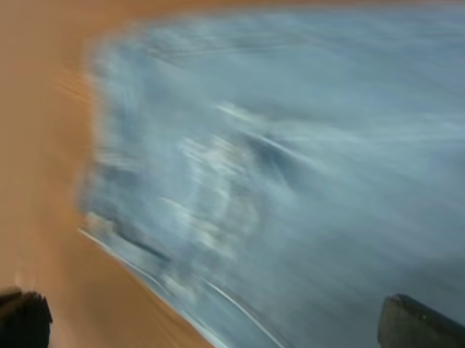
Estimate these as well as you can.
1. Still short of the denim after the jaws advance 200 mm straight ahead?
no
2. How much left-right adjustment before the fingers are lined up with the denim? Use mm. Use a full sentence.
Relative to the jaws, the side-to-side position of the denim is 67 mm to the right.
